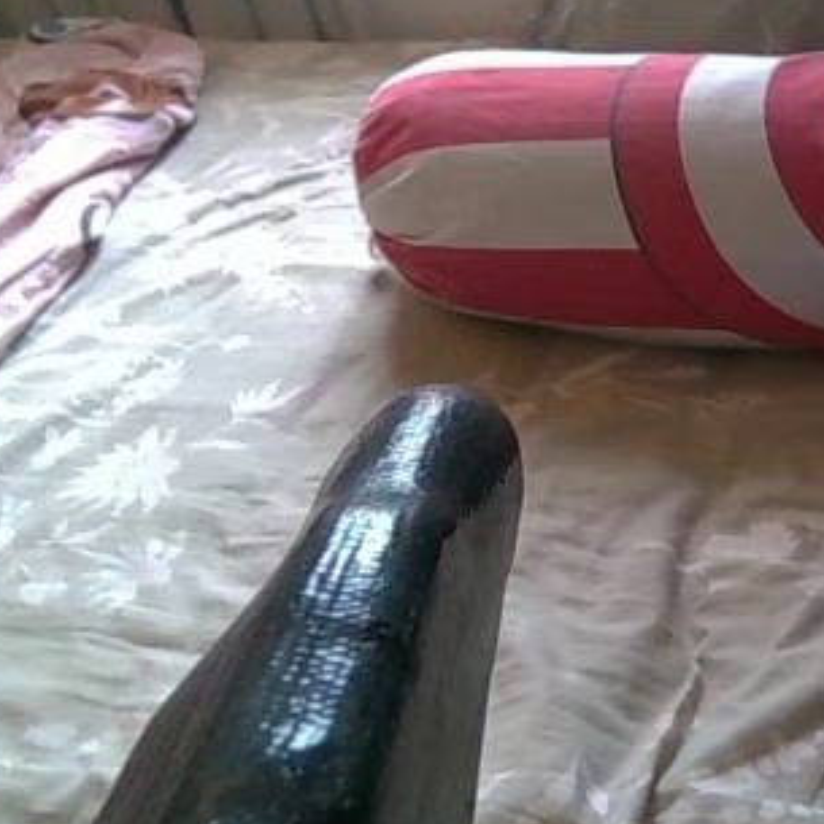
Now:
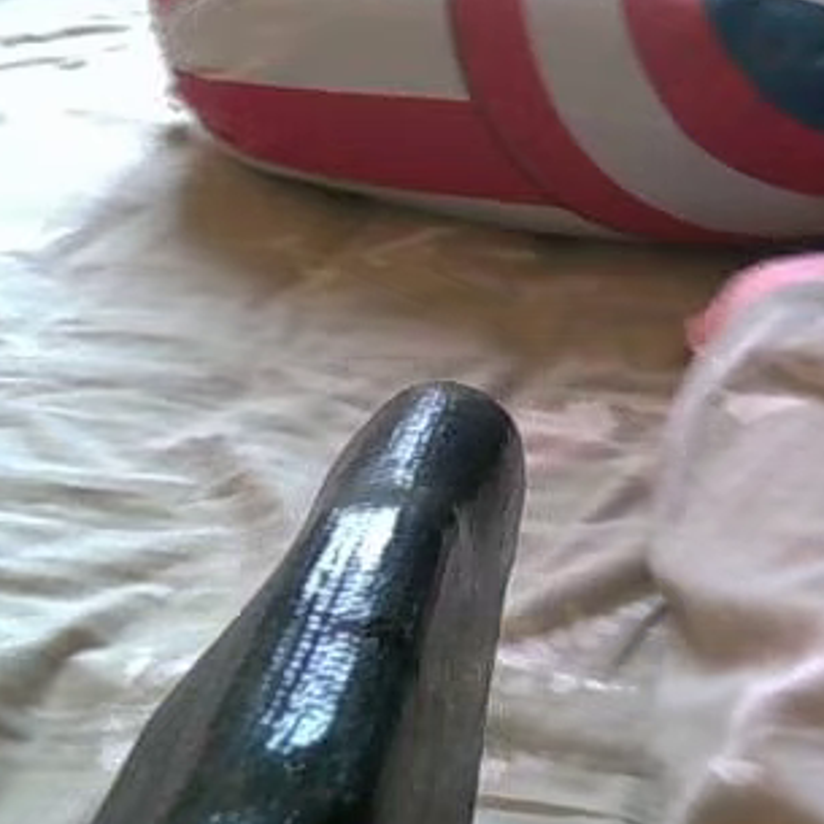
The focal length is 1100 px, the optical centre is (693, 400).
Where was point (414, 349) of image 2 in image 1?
[603, 481]
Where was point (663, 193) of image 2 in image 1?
[822, 312]
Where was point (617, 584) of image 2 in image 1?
[812, 710]
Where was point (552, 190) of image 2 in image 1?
[719, 317]
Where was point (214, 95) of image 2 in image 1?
[413, 256]
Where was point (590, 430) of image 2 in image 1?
[773, 553]
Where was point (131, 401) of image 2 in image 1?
hidden
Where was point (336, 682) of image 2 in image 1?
on the gripper
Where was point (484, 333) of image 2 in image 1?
[665, 457]
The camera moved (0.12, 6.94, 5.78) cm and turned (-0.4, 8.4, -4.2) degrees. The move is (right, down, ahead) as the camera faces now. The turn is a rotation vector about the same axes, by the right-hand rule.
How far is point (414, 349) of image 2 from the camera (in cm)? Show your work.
In image 1: (603, 481)
Lens distortion: small
With the camera's turn undone = (603, 481) rotated by (0.4, -8.4, 4.2) degrees = (432, 462)
Parallax in y = 462 − 349 = 113 px
Pixels from centre = 462 − 400 = 62 px
Depth = (focal length × move down − pixels from centre × move ahead) / parallax = (1100 × 6.94 − 62 × 5.78) / 113 = (7634 − 358.36) / 113 = 7275.64 / 113 = 64.4 cm
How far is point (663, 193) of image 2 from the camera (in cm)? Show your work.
In image 1: (822, 312)
Lens distortion: small
With the camera's turn undone = (822, 312) rotated by (0.4, -8.4, 4.2) degrees = (667, 309)
Parallax in y = 309 − 193 = 116 px
Pixels from centre = 309 − 400 = -91 px
Depth = (focal length × move down − pixels from centre × move ahead) / parallax = (1100 × 6.94 − (-91) × 5.78) / 116 = (7634 − (-525.98)) / 116 = 8159.98 / 116 = 70.3 cm
